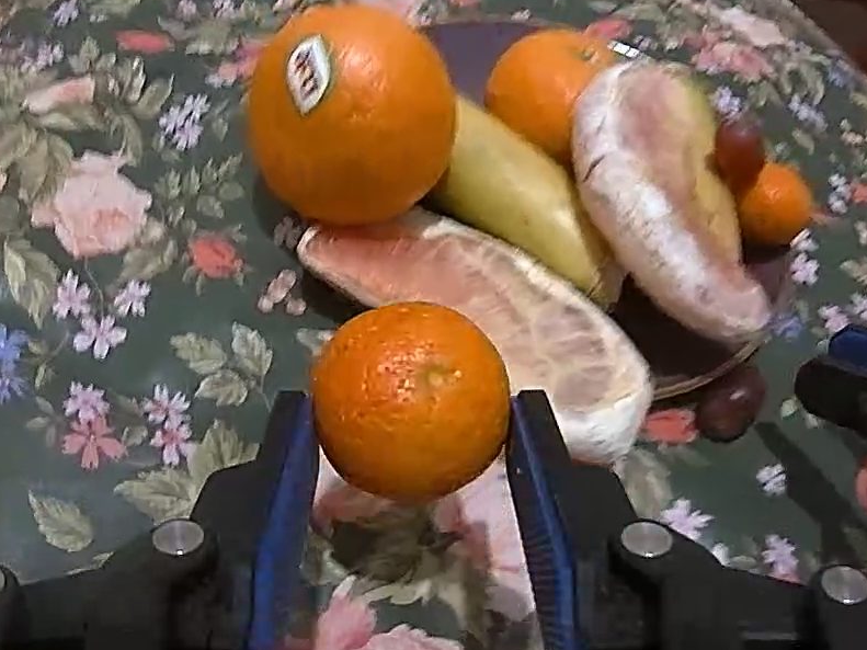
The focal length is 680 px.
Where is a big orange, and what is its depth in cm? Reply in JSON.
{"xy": [350, 105], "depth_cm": 17.8}
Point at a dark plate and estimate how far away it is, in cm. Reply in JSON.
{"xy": [685, 363], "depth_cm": 20.1}
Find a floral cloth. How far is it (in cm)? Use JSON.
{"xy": [9, 293], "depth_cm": 18.1}
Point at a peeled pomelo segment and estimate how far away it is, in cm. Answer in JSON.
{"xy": [551, 338], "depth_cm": 17.9}
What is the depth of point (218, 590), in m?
0.068
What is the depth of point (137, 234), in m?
0.214
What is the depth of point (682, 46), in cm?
35.4
